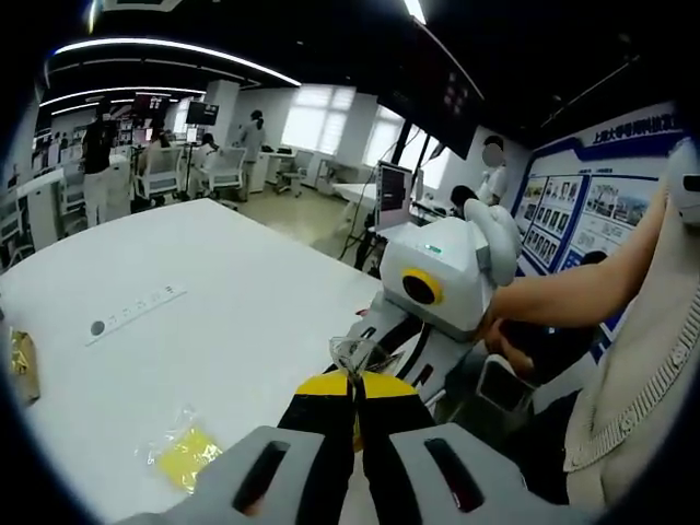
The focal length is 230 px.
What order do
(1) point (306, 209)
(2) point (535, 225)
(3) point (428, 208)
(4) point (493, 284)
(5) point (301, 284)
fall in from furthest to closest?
(1) point (306, 209) → (2) point (535, 225) → (3) point (428, 208) → (5) point (301, 284) → (4) point (493, 284)

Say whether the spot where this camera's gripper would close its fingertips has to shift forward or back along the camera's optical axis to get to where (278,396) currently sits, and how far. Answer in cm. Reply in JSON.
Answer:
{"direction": "forward", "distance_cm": 18.4}

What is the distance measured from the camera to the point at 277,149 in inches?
173.00

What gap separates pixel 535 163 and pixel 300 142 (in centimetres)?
502.9

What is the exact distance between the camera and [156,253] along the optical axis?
49.3cm

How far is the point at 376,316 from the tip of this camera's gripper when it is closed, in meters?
0.053

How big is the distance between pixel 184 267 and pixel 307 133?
5268 millimetres

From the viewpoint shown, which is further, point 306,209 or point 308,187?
point 308,187

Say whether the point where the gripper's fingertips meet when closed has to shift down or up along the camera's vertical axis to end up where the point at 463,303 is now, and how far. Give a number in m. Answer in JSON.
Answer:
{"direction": "up", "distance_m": 0.028}

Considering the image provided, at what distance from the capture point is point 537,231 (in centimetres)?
232.2

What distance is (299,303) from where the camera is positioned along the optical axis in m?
0.531

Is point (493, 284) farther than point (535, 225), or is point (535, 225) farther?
point (535, 225)

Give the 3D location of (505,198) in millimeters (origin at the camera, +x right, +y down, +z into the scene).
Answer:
(2921, -1234, 3650)

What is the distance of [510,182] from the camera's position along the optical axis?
352.3cm

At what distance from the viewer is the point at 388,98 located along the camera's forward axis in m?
0.527

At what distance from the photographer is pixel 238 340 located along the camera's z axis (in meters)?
0.378

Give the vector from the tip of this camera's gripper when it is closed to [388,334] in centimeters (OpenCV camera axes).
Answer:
(2.8, 0.2, 4.0)

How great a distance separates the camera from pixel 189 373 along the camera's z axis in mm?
275

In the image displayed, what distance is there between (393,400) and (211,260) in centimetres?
63.9

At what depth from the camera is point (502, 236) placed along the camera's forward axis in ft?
0.373

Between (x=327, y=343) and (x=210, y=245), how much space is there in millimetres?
489

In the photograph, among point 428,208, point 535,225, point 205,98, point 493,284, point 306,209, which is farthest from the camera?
point 205,98

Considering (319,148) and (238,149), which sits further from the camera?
(319,148)

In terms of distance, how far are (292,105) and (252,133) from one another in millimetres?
2666

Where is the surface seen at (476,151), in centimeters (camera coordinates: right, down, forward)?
(240.1, -218.6, 372.2)

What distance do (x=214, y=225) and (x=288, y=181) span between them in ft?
13.046

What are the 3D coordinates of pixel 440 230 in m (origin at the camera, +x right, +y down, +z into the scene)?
(0.051, -0.019, 0.131)
